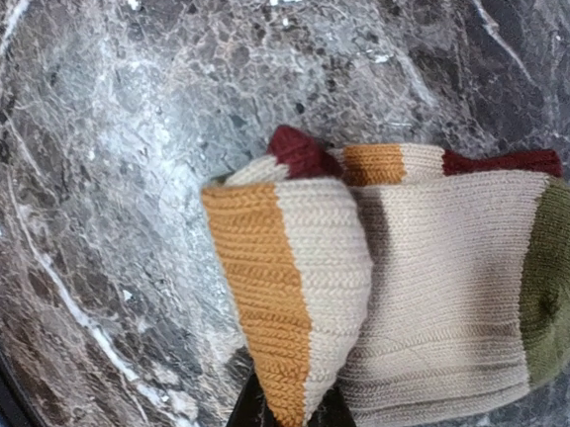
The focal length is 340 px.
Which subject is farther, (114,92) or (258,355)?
(114,92)

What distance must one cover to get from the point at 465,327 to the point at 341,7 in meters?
0.094

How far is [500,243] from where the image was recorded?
7.5 centimetres

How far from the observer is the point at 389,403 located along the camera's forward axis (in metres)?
0.083

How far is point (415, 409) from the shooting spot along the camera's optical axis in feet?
0.276

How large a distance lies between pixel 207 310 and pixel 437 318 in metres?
0.067

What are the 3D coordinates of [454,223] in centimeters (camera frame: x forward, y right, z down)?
(7.5, 4.1, 0.3)

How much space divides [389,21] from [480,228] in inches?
2.42

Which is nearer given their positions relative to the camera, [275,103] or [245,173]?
[245,173]

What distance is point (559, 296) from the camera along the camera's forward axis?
2.67 inches

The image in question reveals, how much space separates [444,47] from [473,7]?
0.061ft

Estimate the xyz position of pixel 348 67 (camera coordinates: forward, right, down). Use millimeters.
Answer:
(85, 17, -39)

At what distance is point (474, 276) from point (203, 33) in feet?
0.329

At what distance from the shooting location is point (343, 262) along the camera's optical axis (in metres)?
0.061

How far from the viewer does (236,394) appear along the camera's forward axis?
103mm

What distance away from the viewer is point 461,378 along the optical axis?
7.9 cm

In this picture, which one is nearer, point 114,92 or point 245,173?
point 245,173

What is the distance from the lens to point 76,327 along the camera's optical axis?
10.8 centimetres

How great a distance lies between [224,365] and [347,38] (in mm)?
106

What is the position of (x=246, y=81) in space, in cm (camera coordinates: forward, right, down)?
(8.8, -1.1, -3.6)

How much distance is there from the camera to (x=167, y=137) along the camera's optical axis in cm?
9.3
